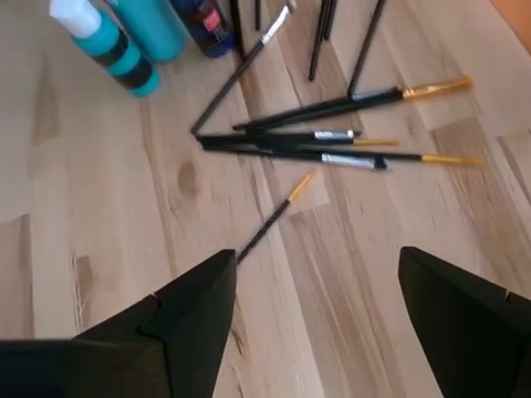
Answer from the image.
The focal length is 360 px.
Quick one: lateral offset from the jaws to the white cap, in metres? No need to be exact.
Left: 0.16 m.
To line the hand up with the teal bottle at (148,18), how far left or right, and how far up or down, in metres? No need to be exact.
Left: 0.13 m, up: 0.09 m.
How much higher or lower than the tool line is the white cap, as seen by the wrist camera, in metres? No need to be exact.
Up: 0.08 m.
